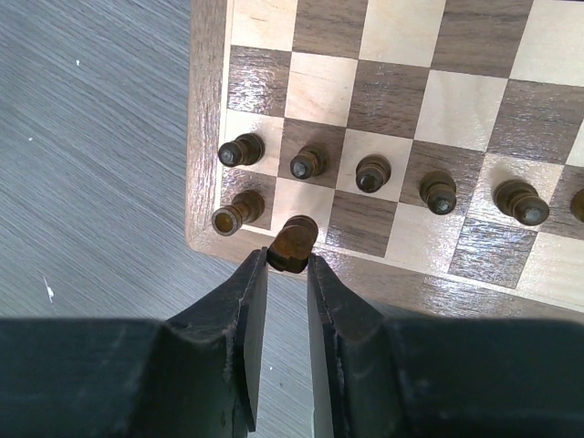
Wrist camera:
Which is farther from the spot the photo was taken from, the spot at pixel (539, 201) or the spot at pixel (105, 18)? spot at pixel (105, 18)
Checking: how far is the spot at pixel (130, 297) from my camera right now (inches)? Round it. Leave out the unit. 11
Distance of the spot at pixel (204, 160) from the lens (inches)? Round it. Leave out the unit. 8
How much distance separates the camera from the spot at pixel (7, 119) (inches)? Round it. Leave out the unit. 10
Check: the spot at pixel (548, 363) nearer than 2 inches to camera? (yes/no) Yes.
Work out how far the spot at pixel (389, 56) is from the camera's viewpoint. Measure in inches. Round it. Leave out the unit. 6
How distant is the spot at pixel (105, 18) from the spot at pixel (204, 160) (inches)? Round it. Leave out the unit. 4
